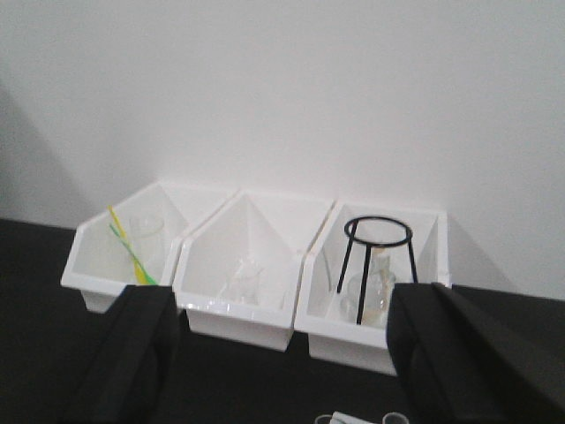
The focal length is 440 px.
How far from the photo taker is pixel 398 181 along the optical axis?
2.068 feet

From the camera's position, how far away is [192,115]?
2.271ft

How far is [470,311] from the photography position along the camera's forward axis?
0.309 feet

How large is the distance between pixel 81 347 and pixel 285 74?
58.0cm

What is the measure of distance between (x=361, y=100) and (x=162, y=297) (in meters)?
0.544

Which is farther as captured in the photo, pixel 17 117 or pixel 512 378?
pixel 17 117

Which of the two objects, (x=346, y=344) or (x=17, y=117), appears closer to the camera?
(x=346, y=344)

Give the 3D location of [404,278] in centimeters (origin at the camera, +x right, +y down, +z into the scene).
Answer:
(16.0, 10.5, 57.0)

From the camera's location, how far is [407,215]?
2.076 feet

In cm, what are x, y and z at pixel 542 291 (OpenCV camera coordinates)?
(36.8, 13.2, 62.3)

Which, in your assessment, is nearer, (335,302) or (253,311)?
(253,311)

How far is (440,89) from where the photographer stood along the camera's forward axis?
56.9cm

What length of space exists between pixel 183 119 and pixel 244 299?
303 millimetres

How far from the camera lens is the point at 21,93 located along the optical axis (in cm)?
78.1

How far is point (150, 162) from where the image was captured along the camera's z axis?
0.751 metres

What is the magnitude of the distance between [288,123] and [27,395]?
599 millimetres

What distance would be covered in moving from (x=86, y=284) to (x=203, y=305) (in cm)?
16.5

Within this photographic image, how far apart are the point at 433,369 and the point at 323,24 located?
1.857 feet

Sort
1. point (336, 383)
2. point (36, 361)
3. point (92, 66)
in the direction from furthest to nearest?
point (92, 66)
point (36, 361)
point (336, 383)

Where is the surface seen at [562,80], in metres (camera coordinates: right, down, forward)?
(0.334, -0.139, 0.525)

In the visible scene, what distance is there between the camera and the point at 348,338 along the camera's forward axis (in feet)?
1.520

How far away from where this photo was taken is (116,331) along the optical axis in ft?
0.284

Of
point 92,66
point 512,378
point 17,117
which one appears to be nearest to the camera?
point 512,378
